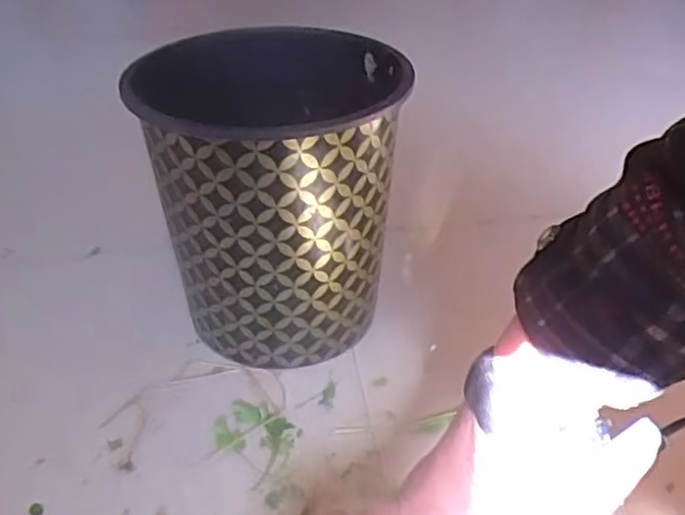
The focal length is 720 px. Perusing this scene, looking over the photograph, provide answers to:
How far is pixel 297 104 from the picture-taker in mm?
670

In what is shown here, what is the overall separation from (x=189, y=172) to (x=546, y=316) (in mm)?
298

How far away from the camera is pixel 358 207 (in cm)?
55.9

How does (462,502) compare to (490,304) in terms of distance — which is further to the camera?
(490,304)

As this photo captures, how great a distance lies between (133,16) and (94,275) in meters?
1.053

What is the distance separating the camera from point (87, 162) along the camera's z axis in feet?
5.364

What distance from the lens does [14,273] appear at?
75.6cm

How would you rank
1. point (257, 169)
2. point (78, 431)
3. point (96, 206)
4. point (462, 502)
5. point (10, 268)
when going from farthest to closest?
point (96, 206) → point (10, 268) → point (78, 431) → point (257, 169) → point (462, 502)

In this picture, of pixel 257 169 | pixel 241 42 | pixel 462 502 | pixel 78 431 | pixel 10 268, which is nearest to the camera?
pixel 462 502

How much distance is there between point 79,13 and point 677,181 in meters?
1.560

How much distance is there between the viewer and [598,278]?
0.302 m

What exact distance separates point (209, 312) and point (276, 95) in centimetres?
20.9

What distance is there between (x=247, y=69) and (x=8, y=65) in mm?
1107

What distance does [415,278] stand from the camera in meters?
0.752

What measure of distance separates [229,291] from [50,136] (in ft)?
3.913

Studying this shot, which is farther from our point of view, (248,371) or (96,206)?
(96,206)

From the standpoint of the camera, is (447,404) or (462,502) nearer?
(462,502)

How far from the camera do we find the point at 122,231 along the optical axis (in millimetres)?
1678

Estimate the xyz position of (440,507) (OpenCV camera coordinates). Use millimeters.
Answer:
(48, 123, 353)

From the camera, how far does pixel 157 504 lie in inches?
20.48

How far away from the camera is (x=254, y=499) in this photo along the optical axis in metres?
0.526

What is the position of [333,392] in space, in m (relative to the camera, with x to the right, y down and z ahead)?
(-0.008, 0.115, 0.613)

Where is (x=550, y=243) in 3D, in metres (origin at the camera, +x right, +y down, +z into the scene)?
(0.095, -0.006, 0.327)
